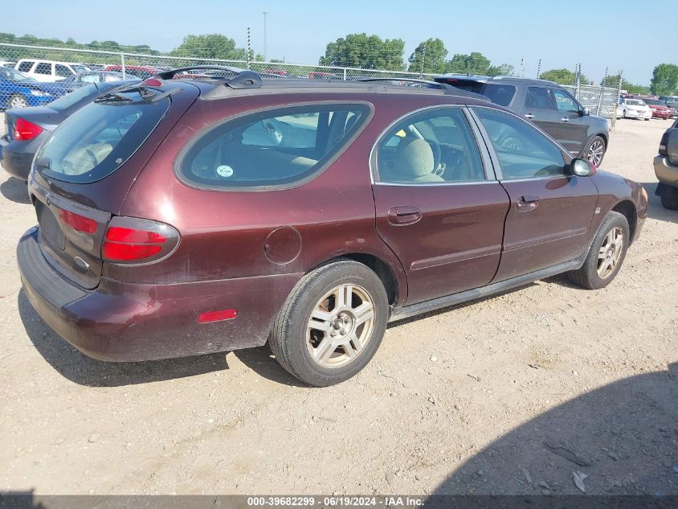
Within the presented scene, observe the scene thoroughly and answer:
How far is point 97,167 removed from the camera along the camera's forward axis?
280 cm

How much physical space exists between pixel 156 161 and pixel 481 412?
220cm

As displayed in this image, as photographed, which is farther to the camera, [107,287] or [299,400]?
[299,400]

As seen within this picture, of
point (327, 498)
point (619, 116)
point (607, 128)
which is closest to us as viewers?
point (327, 498)

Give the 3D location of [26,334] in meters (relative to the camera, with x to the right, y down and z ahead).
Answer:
(-2.05, 0.53, 3.70)

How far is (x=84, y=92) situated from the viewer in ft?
23.4

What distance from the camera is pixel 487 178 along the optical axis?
3.88m

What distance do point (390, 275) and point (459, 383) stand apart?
2.60ft

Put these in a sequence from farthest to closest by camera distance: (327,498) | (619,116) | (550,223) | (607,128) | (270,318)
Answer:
1. (619,116)
2. (607,128)
3. (550,223)
4. (270,318)
5. (327,498)

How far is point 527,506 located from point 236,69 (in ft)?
9.10

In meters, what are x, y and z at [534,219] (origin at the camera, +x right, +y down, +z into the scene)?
(1.44, -0.25, 4.14)

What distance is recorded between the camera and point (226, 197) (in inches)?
109

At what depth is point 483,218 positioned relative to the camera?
377 cm

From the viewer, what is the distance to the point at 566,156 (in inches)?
178

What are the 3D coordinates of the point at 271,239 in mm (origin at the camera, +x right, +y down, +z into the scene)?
(-339, -77, 2850)

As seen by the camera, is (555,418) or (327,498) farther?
(555,418)

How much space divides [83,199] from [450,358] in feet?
7.96

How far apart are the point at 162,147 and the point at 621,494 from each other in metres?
2.70

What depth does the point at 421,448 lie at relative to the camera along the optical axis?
2871mm

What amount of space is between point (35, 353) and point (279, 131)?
6.66 feet

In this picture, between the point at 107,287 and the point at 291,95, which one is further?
the point at 291,95

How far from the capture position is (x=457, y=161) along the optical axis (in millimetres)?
3810

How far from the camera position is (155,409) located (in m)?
3.05
